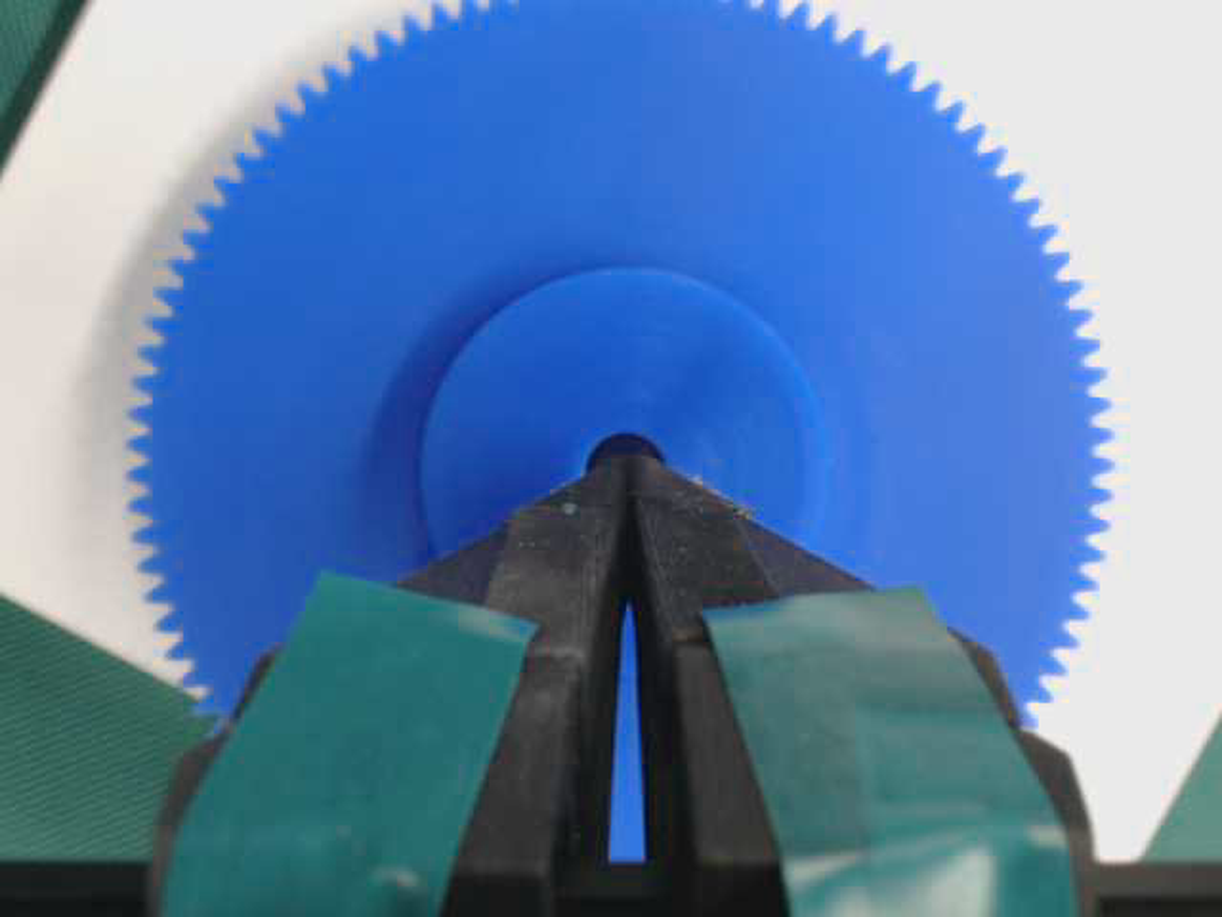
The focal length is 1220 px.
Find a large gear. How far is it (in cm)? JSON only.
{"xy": [531, 144], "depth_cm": 18.7}
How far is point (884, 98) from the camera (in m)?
0.19
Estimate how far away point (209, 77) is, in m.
0.20
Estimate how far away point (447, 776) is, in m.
0.07
